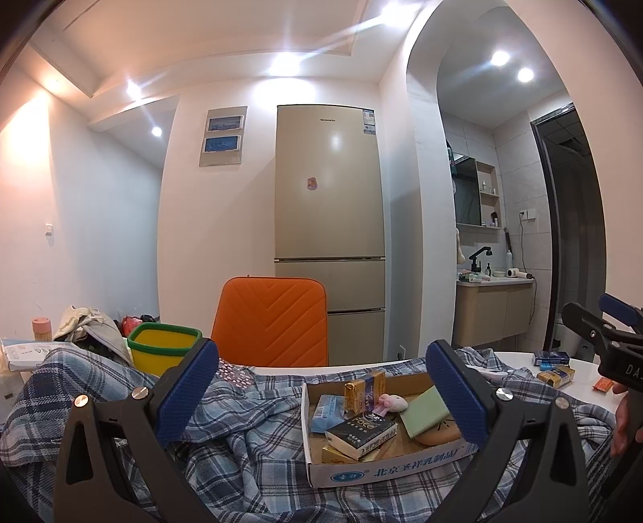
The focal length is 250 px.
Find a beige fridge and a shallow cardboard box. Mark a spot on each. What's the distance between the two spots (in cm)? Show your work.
Beige fridge: pixel (329, 215), depth ≈ 112.1 cm
Shallow cardboard box: pixel (405, 456), depth ≈ 17.3 cm
Offset in the image plane ≈ 42.6 cm
Depth offset = 112.1 - 17.3 = 94.8 cm
Distance = √(offset in the image plane² + depth offset²) = √(42.6² + 94.8²) = 103.9 cm
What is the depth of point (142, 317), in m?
2.41
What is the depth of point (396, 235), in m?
1.60
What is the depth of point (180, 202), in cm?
152.0
